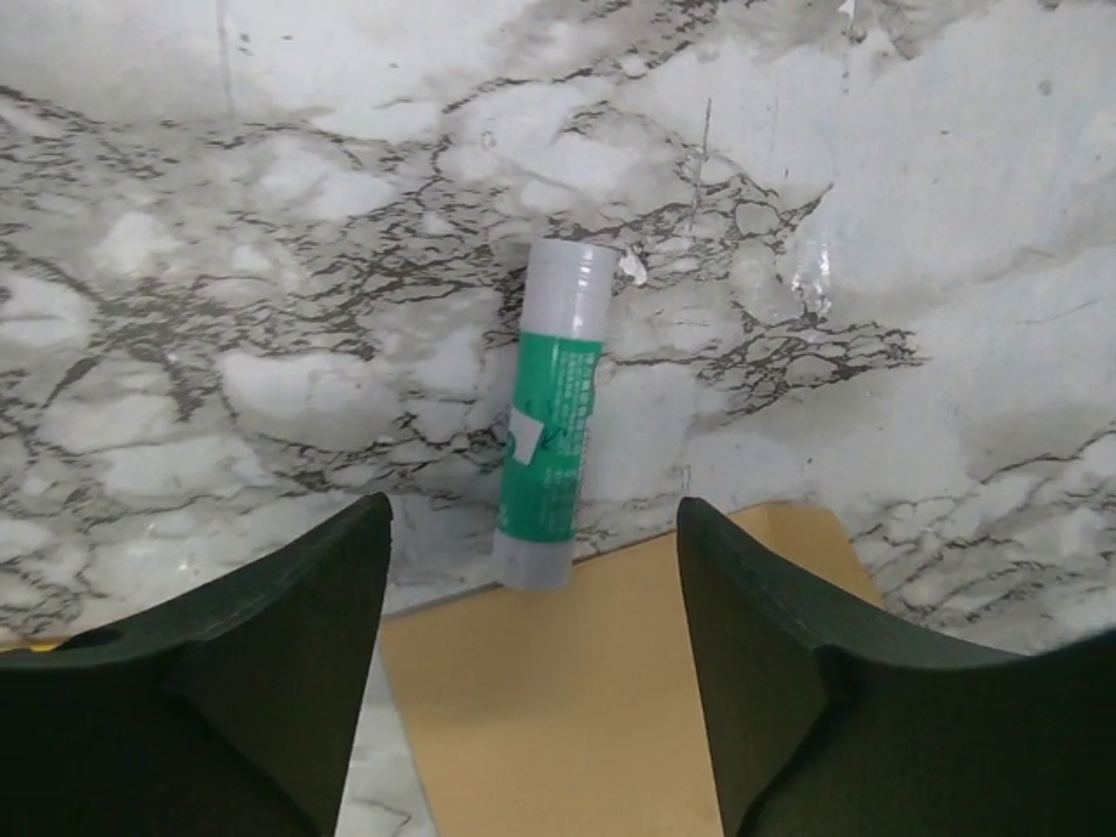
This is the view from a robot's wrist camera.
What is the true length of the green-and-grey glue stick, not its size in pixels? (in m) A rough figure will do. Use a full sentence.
Lengthwise, the green-and-grey glue stick comes in at around 0.08 meters.
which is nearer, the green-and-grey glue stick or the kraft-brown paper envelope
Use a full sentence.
Between the green-and-grey glue stick and the kraft-brown paper envelope, the one that comes first in depth is the green-and-grey glue stick.
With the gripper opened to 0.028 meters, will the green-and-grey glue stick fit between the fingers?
yes
